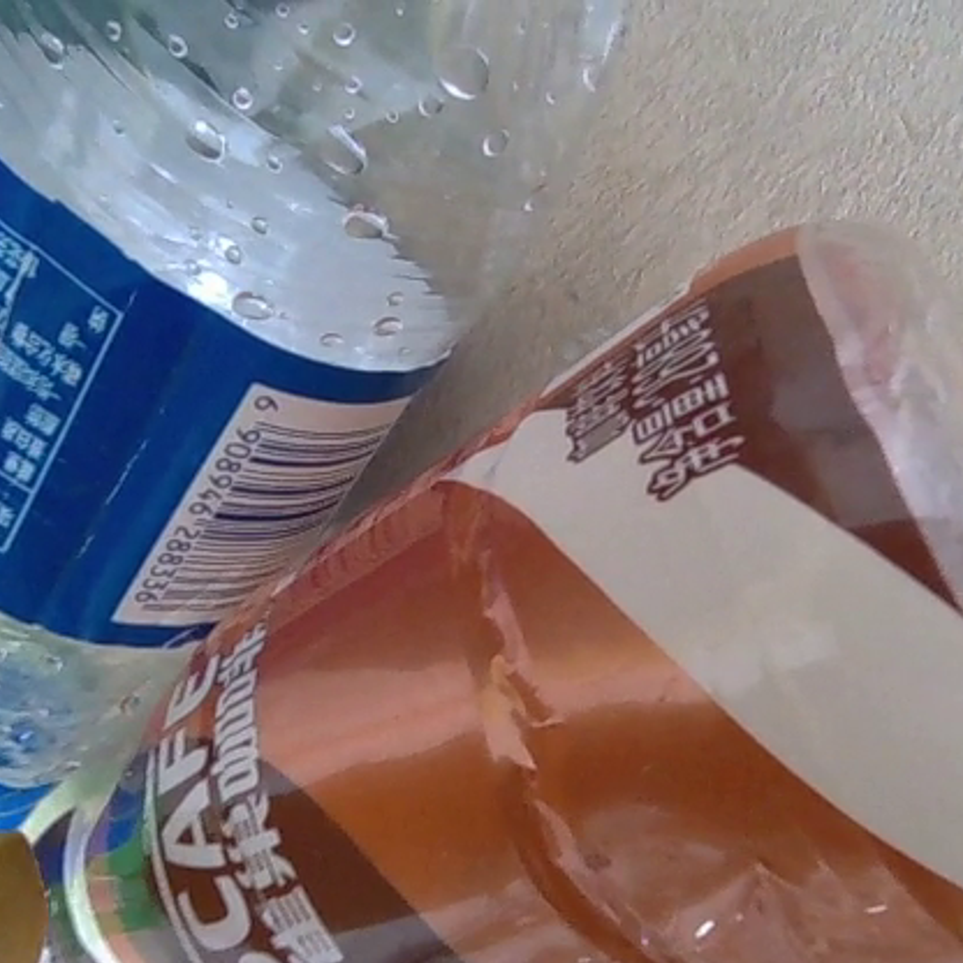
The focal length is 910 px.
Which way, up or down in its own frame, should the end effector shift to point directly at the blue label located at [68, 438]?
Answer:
up
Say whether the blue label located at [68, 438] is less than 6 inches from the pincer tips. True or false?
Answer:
true
